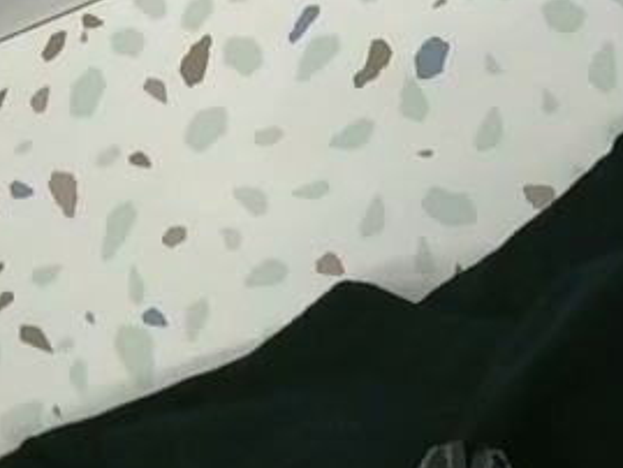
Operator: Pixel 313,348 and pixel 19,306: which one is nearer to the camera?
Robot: Pixel 313,348.
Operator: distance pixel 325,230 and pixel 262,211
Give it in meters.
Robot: 0.026 m.
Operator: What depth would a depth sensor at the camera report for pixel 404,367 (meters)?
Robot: 0.303 m.
